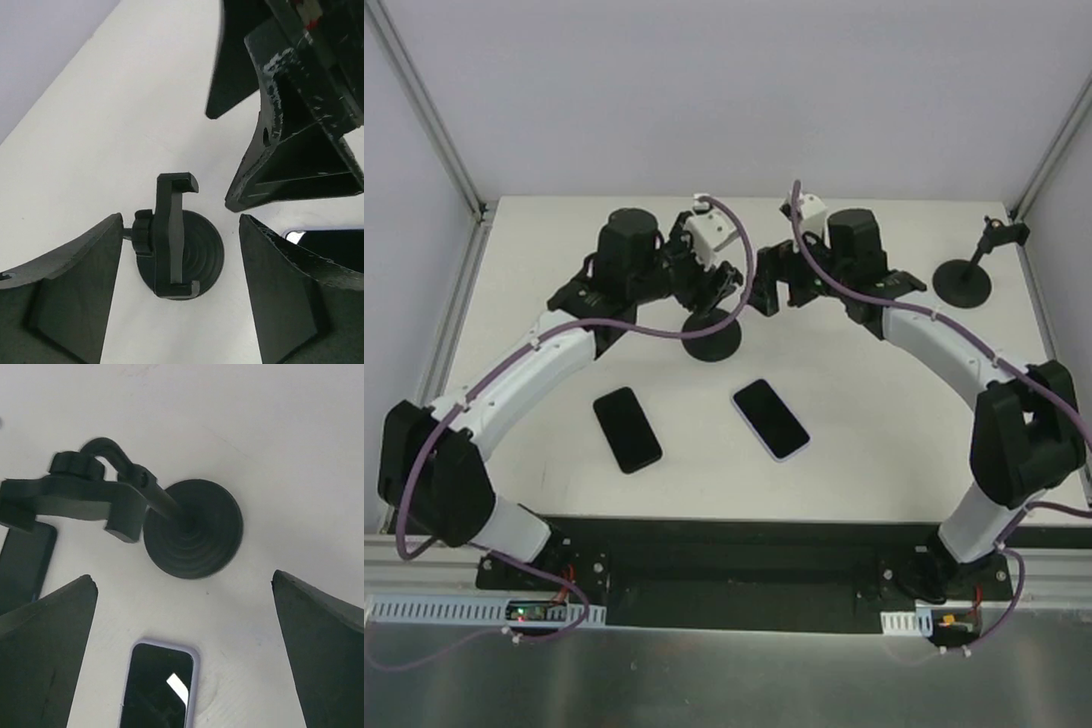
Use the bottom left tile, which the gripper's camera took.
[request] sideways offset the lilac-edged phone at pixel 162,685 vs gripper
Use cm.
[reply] left by 2.4 cm
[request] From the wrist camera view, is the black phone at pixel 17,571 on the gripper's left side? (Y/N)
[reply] Y
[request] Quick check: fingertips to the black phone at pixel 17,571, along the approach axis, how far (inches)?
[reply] 5.5 in
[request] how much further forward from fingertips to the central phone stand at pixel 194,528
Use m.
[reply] 0.141 m
